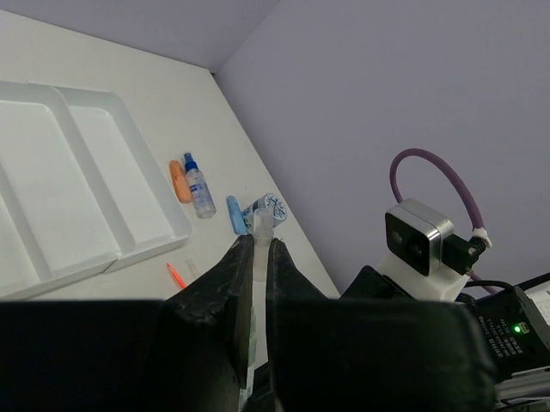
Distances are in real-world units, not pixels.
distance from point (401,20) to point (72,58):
63.1 cm
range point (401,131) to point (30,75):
67.1 cm
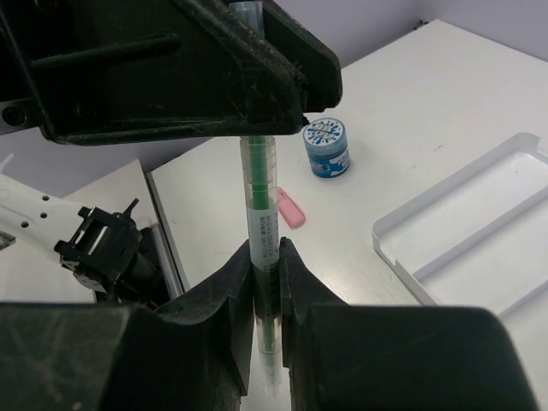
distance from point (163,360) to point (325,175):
49.8 cm
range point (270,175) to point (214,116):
2.4 cm
